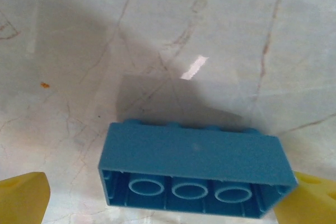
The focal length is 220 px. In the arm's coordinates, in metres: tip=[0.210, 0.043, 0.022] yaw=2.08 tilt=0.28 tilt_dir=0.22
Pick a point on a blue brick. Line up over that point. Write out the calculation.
Blue brick: pixel (193, 160)
Spot straight below the gripper: (157, 182)
Error right in the image ~ 0.013 m
Error up in the image ~ 0.024 m
Image right, in the arm's axes = (cos(yaw), sin(yaw)) = (cos(2.08), sin(2.08)) = (-0.487, 0.873)
Image up, in the arm's axes = (-sin(yaw), cos(yaw)) = (-0.873, -0.487)
Move = error right * image right + error up * image up = 0.013 * (-0.487, 0.873) + 0.024 * (-0.873, -0.487) = (-0.027, 0.000) m
Goal = tip + move = (0.210, 0.043) + (-0.027, 0.000) = (0.183, 0.043) m
Distance to move = sqrt((-0.027)**2 + 0.000**2) = 0.027 m
Lined up already (within 0.02 m)? 0.027 >= 0.02, so no
